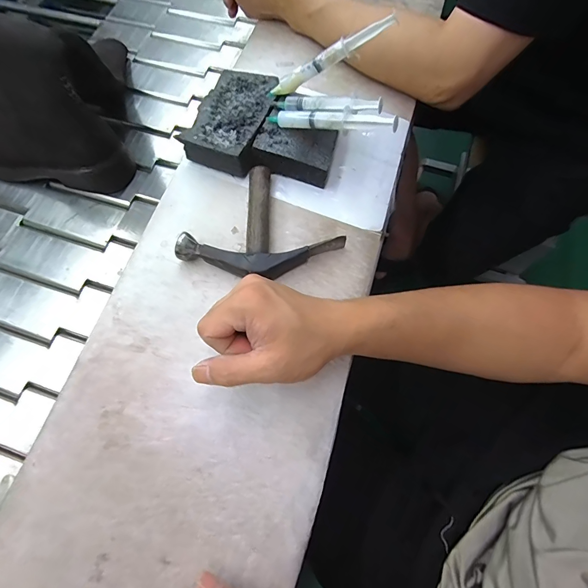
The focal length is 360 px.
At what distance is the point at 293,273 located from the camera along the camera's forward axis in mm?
373

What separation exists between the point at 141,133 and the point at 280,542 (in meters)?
0.538

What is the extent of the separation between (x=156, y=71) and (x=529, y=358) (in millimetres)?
645

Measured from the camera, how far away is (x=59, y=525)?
11.51 inches

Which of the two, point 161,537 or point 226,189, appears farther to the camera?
point 226,189

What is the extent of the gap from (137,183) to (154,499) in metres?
0.392

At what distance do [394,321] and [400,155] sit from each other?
0.231 m

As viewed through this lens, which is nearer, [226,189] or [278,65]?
[226,189]

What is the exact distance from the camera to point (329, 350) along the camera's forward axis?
282mm

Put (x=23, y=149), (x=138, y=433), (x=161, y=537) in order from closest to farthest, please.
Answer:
(x=161, y=537) → (x=138, y=433) → (x=23, y=149)

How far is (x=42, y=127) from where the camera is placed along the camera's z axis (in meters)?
0.395

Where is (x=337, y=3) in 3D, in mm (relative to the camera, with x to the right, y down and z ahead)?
(53, -353, 434)

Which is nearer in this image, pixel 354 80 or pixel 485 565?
pixel 485 565

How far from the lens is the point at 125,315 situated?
356 millimetres

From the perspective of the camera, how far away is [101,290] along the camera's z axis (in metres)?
0.426

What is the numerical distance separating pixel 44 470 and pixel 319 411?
244mm

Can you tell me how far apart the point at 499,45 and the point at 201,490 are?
1.701 feet

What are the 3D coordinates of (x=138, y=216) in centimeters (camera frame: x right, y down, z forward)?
(-20.2, -10.1, 46.6)

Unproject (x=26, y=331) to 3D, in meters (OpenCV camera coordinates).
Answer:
(-0.307, 0.043, 0.410)

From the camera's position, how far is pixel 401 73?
43.9 cm

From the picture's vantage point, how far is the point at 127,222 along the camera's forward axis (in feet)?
1.519

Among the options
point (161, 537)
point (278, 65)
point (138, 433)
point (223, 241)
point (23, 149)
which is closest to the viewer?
point (161, 537)

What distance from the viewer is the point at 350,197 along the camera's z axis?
410mm
